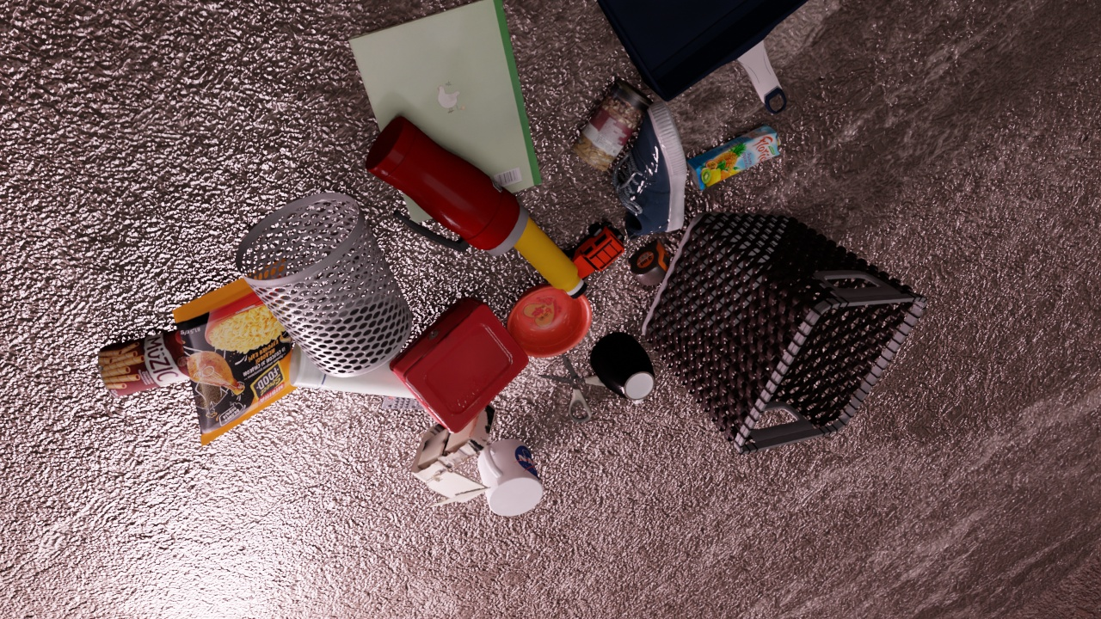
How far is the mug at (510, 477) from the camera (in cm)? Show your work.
Edges: (497, 440), (521, 514)
Physical size across the view ~ 12.7 cm
Size in pixels = sqrt((521 - 497)**2 + (514 - 440)**2) = 78 px
Focal length ~ 790 px
Distance from the camera = focal length * physical size / size in pixels = 790 * 12.7 / 78 = 128.6 cm
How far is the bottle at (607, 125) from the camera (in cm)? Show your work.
Edges: (637, 89), (586, 163)
Physical size across the view ~ 11.4 cm
Size in pixels = sqrt((637 - 586)**2 + (163 - 89)**2) = 90 px
Distance from the camera = focal length * physical size / size in pixels = 790 * 11.4 / 90 = 100.1 cm
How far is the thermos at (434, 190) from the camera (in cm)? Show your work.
Edges: (376, 138), (518, 237)
Physical size across the view ~ 21.3 cm
Size in pixels = sqrt((518 - 376)**2 + (237 - 138)**2) = 173 px
Distance from the camera = focal length * physical size / size in pixels = 790 * 21.3 / 173 = 97.3 cm
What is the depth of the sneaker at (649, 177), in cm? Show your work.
Edges: (654, 103), (674, 230)
Physical size across the view ~ 16.9 cm
Size in pixels = sqrt((674 - 654)**2 + (230 - 103)**2) = 129 px
Distance from the camera = focal length * physical size / size in pixels = 790 * 16.9 / 129 = 103.5 cm
